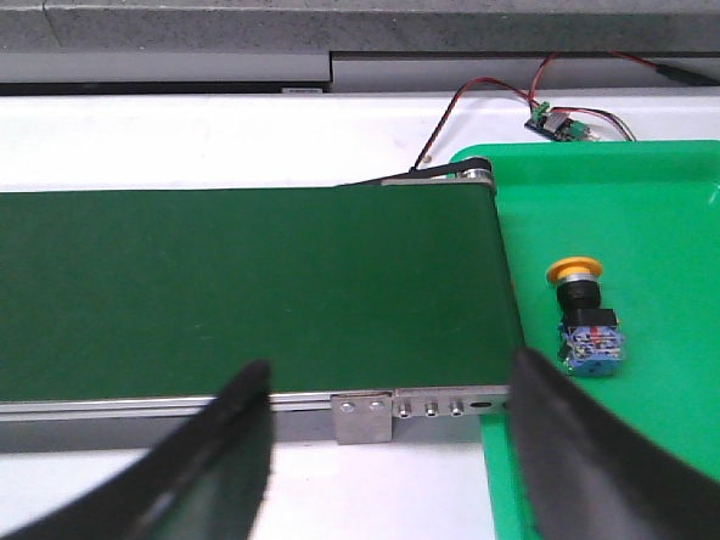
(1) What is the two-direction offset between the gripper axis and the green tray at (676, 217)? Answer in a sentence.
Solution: The sideways and vertical offset from the gripper's axis to the green tray at (676, 217) is 23 cm to the right and 8 cm down.
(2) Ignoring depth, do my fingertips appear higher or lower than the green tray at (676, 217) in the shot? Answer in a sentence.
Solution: The fingertips are lower in the shot.
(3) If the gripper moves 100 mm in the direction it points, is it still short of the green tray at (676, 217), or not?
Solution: Yep.
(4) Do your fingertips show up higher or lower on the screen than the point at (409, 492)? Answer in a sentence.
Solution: The fingertips are higher in the photo.
